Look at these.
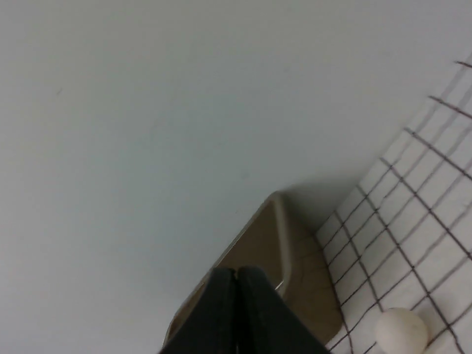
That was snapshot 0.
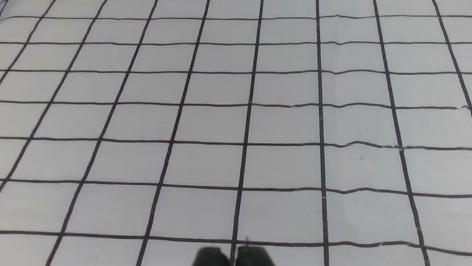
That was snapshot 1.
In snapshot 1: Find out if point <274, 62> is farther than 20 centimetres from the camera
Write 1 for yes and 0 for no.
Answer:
1
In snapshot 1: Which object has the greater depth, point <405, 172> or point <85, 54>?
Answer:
point <85, 54>
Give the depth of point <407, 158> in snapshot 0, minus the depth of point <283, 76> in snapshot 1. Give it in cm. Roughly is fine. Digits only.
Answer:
20
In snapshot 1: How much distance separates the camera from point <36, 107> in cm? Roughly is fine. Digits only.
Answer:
37
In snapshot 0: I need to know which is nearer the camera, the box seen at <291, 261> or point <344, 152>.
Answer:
box seen at <291, 261>
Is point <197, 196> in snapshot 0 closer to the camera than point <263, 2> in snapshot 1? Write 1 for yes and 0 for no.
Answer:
0
